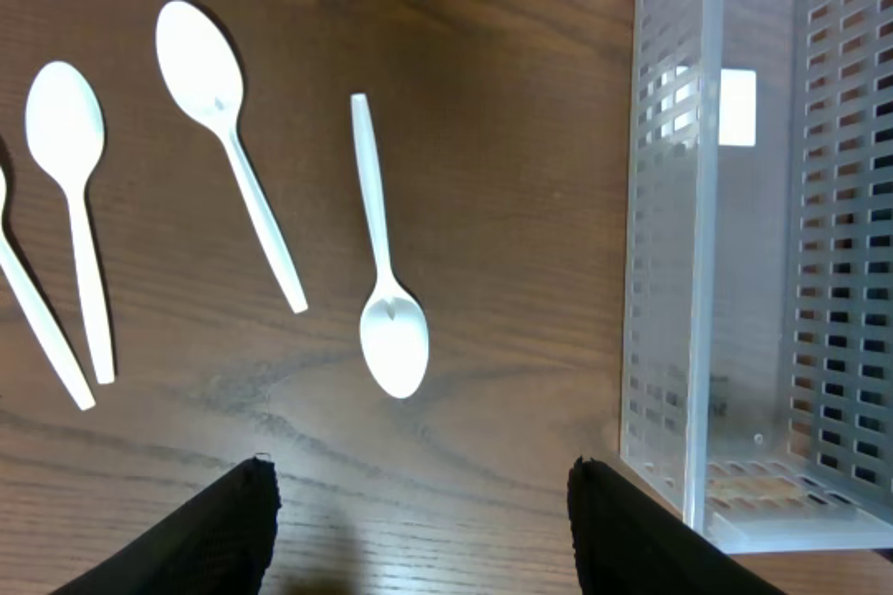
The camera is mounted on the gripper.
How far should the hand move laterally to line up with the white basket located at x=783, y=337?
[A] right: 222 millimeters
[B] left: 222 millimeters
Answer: A
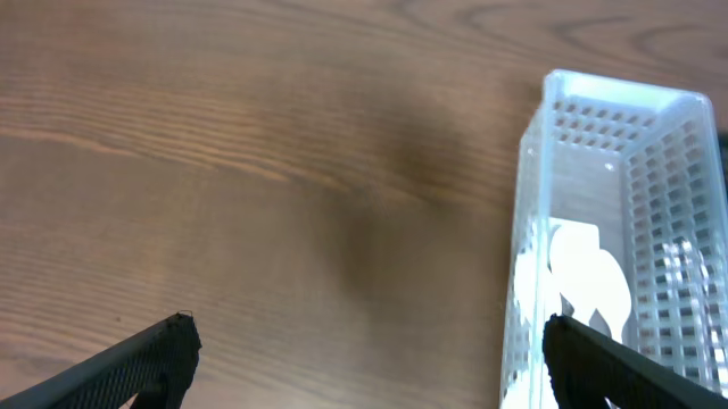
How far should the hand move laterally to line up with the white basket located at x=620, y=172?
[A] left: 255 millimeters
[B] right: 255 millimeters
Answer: B
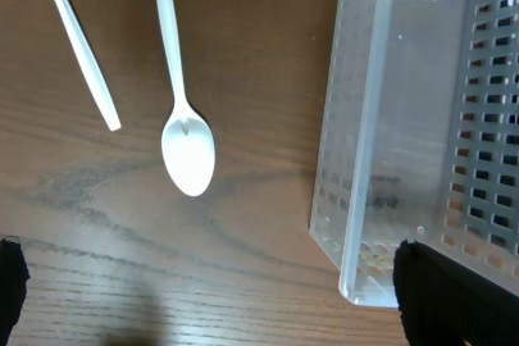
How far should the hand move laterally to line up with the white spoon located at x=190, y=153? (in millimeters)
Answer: left: 11 millimeters
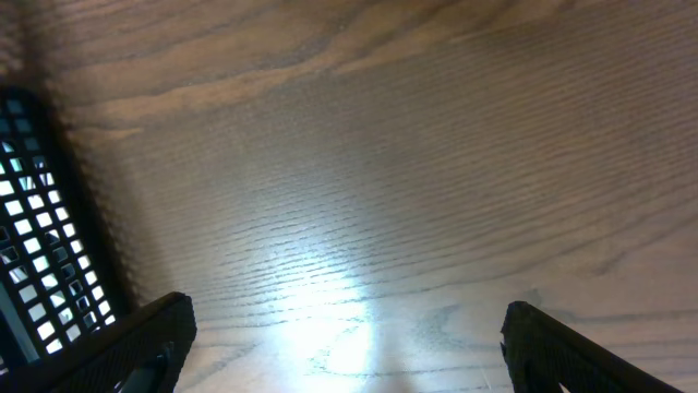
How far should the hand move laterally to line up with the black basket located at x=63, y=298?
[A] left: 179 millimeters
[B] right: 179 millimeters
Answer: A
